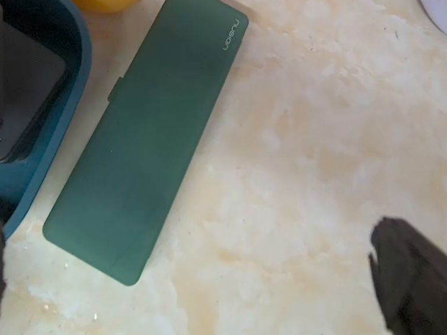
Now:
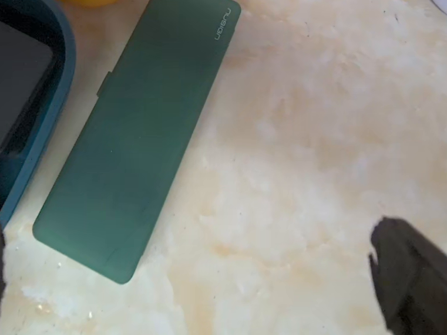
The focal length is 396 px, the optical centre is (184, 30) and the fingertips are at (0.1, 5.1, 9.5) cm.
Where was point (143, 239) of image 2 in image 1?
[149, 242]
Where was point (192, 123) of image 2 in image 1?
[199, 131]
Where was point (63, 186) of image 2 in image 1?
[73, 189]
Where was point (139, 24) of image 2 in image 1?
[150, 32]
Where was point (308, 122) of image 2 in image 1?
[310, 134]
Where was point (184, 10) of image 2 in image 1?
[193, 20]
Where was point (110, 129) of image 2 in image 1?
[120, 134]
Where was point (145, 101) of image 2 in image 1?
[155, 108]
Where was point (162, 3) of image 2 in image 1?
[172, 12]
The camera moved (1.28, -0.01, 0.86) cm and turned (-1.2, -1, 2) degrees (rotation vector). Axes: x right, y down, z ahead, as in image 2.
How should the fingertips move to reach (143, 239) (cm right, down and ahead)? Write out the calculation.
In image 1: (149, 242)
Lens distortion: small
With the camera's turn undone = (149, 242) rotated by (1.2, 1, -2) degrees = (163, 232)
Shift in x = 163 - 143 = 20 px
Pixels from centre = 163 - 184 = -21 px
Depth = (focal length · move right - pixels from centre · move ahead) / shift = (396 · 1.28 - (-21) · 0.86) / 20 = (506.88 - (-18.06)) / 20 = 524.94 / 20 = 26.2 cm
Right of the camera ≈ -2.7 cm
Down from the camera ≈ 12.9 cm
From the fingertips = (right, down, depth) - fingertips = (-2.7, 12.9, 26.2) - (0.1, 5.1, 9.5) = (-2.8, 7.8, 16.7) cm
Would the fingertips close on that exact spot? no
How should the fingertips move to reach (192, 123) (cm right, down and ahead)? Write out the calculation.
In image 1: (199, 131)
Lens distortion: small
With the camera's turn undone = (199, 131) rotated by (1.2, 1, -2) degrees = (209, 122)
Shift in x = 209 - 192 = 17 px
Pixels from centre = 209 - 184 = 25 px
Depth = (focal length · move right - pixels from centre · move ahead) / shift = (396 · 1.28 - 25 · 0.86) / 17 = (506.88 - 21.5) / 17 = 485.38 / 17 = 28.6 cm
Right of the camera ≈ 0.6 cm
Down from the camera ≈ 6.2 cm
From the fingertips = (right, down, depth) - fingertips = (0.6, 6.2, 28.6) - (0.1, 5.1, 9.5) = (0.5, 1.1, 19.1) cm
Would the fingertips close on that exact spot? no
